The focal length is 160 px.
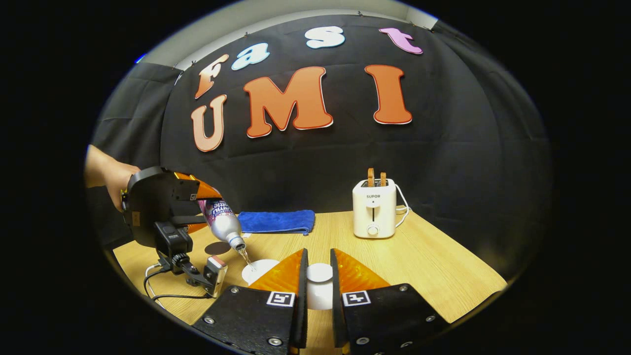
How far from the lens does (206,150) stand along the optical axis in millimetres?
651

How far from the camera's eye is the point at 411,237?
33.8cm

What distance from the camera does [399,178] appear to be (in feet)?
1.76

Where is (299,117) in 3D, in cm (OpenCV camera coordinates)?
(-6.4, -27.2, 53.9)

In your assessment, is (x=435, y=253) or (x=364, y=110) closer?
(x=435, y=253)

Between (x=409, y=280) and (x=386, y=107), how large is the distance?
570mm

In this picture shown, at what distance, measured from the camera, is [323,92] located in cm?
49.5

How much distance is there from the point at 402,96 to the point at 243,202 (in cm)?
84.1

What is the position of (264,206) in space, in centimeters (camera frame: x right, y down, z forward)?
(-23.0, 12.2, 66.7)

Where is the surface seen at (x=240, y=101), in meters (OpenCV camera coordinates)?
(-0.342, -0.410, 0.557)

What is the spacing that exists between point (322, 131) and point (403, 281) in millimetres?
552

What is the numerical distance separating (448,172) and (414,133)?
0.747ft

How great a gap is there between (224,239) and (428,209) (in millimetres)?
685

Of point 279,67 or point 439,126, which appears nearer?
point 439,126

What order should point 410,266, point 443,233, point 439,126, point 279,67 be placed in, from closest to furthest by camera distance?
point 410,266
point 443,233
point 439,126
point 279,67

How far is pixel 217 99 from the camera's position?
57.2cm

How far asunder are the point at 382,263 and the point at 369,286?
258 millimetres

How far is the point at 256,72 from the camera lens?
510 mm

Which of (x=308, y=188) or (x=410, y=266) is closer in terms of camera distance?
(x=410, y=266)

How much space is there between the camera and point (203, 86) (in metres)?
0.57

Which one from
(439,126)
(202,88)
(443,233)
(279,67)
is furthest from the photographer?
(202,88)

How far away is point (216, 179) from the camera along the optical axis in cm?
67.8

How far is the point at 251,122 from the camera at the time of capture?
0.57m
